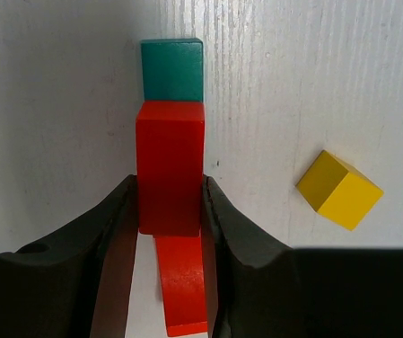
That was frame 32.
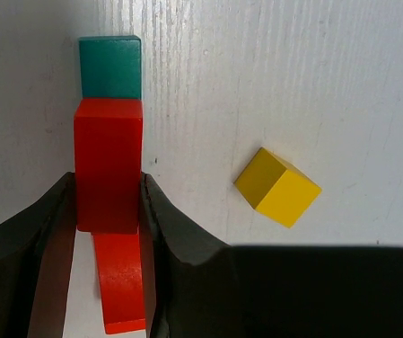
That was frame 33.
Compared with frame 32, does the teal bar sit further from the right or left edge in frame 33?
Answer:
Right
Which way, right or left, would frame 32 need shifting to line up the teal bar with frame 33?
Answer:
Left
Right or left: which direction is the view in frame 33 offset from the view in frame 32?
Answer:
Right
